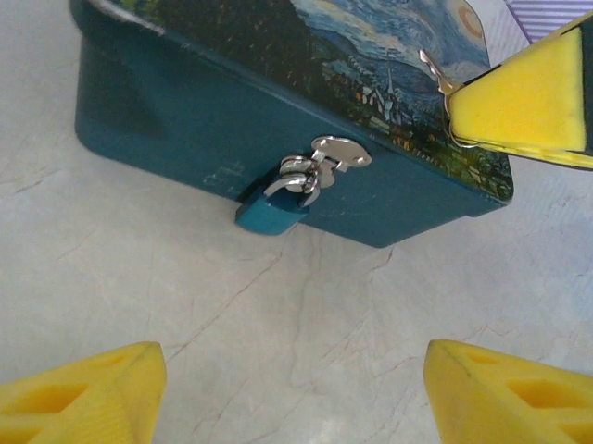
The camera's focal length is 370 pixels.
true distance the spot at pixel <244, 62> to the key located at <433, 69>: 88 millimetres.
distance camera to the key located at <433, 69>: 148 millimetres.
3D dist the dark-blue painting-print box located at <185, 120> to the hasp located at <341, 153>: 54 millimetres.
closer: the dark-blue painting-print box located at <185, 120> or the small blue padlock located at <271, 211>: The dark-blue painting-print box.
depth to the spot at pixel <244, 62>: 101 millimetres.
the spot at pixel <359, 132> distance to camera: 119 millimetres.
camera-to-spot at pixel <111, 107> distance: 117 millimetres.
viewer distance to the hasp located at <341, 153>: 126 millimetres.
